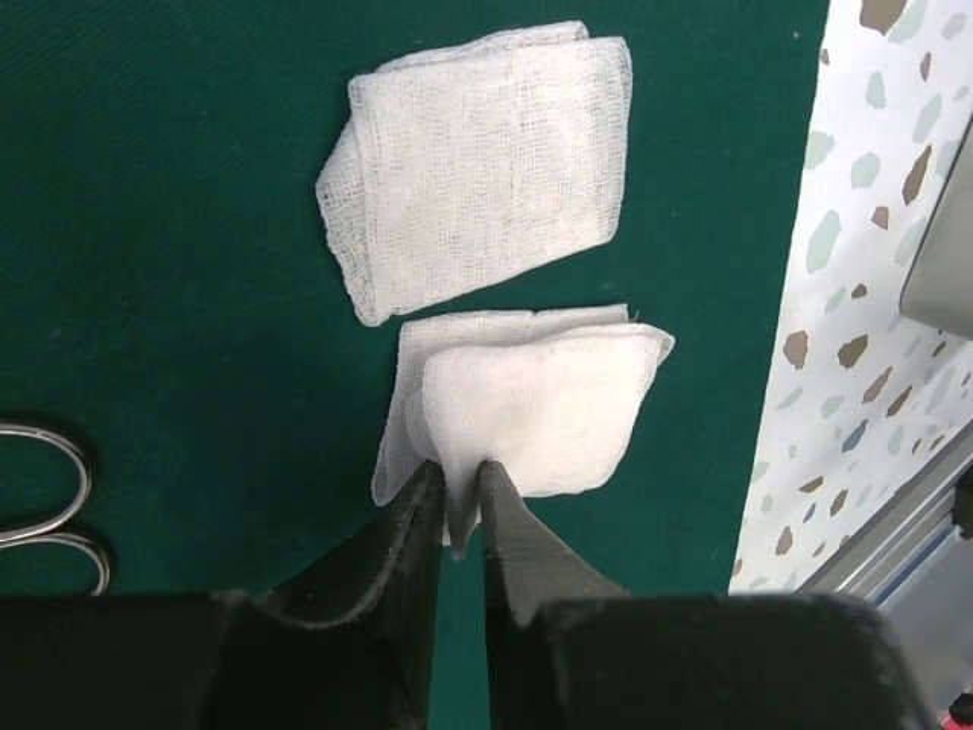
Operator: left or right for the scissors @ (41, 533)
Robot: Hmm, left.
